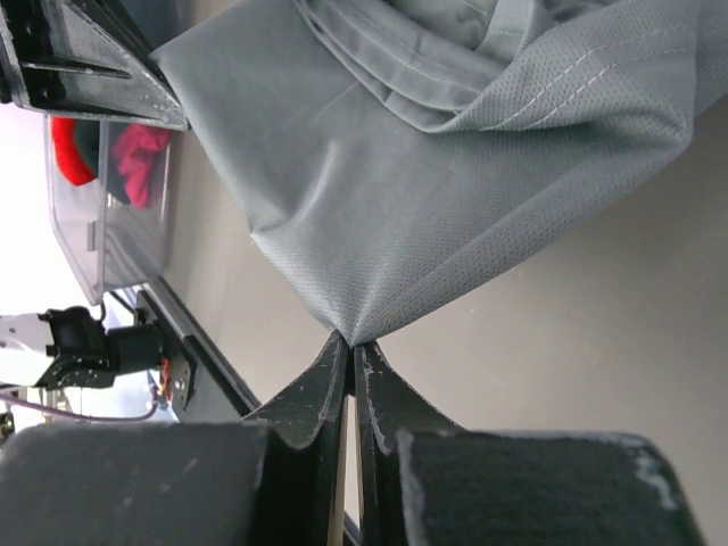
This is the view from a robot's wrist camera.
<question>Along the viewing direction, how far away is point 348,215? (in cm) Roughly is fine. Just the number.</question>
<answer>16</answer>
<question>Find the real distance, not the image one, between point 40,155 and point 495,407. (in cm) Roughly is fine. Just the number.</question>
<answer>77</answer>
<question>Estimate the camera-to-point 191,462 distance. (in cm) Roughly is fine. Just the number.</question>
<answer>3</answer>
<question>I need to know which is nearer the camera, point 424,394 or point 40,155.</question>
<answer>point 424,394</answer>
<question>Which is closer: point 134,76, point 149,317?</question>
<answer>point 134,76</answer>
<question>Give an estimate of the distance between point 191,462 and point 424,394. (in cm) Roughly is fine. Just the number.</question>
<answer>27</answer>
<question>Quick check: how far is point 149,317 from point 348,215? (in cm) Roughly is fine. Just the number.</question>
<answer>55</answer>
